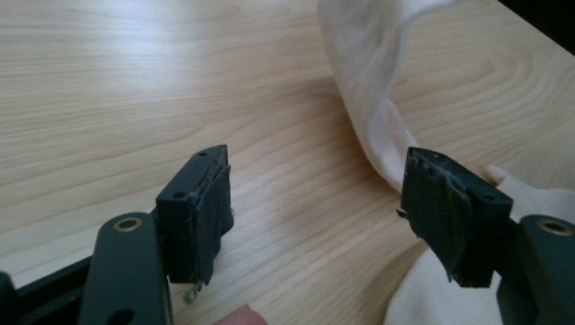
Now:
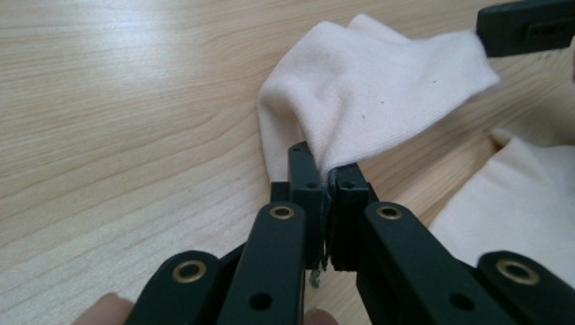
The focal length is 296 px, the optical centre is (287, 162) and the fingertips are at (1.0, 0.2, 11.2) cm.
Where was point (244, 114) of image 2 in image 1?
[229, 131]
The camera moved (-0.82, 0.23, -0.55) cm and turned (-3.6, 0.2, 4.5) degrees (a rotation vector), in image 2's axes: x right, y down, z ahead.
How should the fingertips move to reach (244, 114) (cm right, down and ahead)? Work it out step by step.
Same point in image 1: (229, 131)
Lens distortion: small
Without the rotation = (229, 131) rotated by (3.6, -0.2, -4.5) degrees = (224, 117)
Disparity in x = 224 - 244 = -20 px
Pixels from centre = 224 - 287 = -63 px
Depth = (focal length * move right - pixels from centre * move ahead) / disparity = (296 * (-0.82) - (-63) * (-0.55)) / (-20) = (-242.72 - 34.65) / (-20) = -277.37 / (-20) = 13.9 cm
Right of the camera = (x - centre x) * depth / focal length = (244 - 287) * 13.9 / 296 = -2.0 cm
Down from the camera = (y - centre y) * depth / focal length = (114 - 162) * 13.9 / 296 = -2.3 cm
From the fingertips = (right, down, depth) - fingertips = (-2.0, -2.3, 13.9) - (1.0, 0.2, 11.2) = (-3.0, -2.5, 2.7) cm
Between the fingers? no
